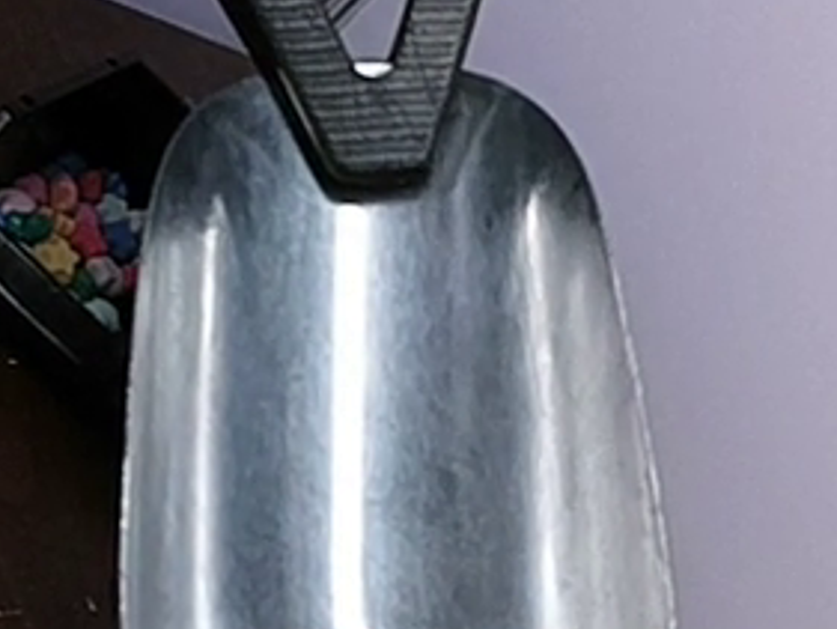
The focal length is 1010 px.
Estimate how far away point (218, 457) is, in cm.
12.5
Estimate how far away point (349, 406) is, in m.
0.134
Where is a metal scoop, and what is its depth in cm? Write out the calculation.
Position in the image: (397, 582)
Opposite edges: (123, 588), (668, 588)
Size in pixels = 668 - 123 = 545 px
Physical size: about 6.1 cm
Depth = focal length * physical size / size in pixels = 1010 * 6.1 / 545 = 11.3 cm
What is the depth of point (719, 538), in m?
0.679
